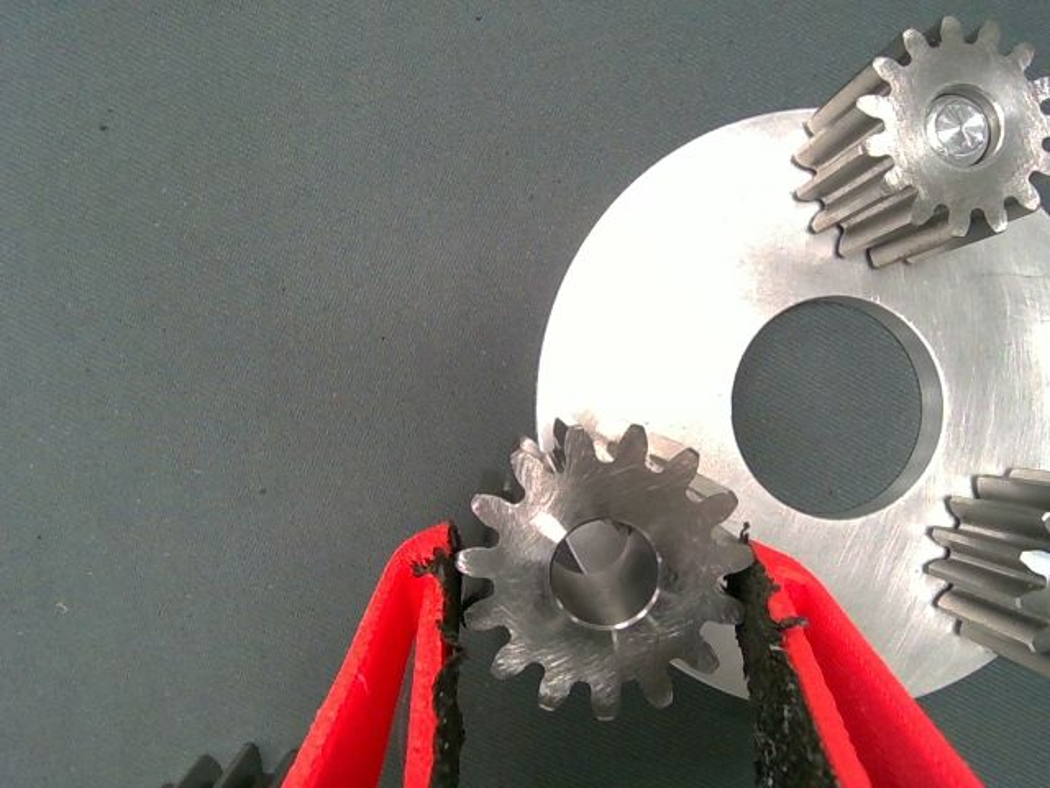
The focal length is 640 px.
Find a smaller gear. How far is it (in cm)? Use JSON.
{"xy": [604, 575], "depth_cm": 9.3}
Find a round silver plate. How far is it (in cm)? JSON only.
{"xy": [658, 329], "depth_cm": 14.4}
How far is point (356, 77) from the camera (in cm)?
14.7
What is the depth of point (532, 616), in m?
0.087
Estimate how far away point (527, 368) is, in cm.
14.8
